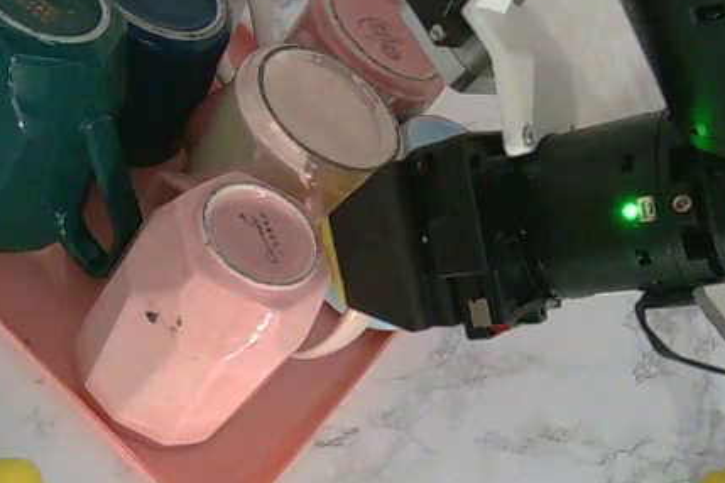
From the navy mug at (163,19) to the pink mug at (205,314) it is 163 mm.
Of the navy mug at (163,19) and the teal mug at (2,95), the one in front from the camera's view is the teal mug.
The estimated width of the pink mug at (205,314) is 71 mm.
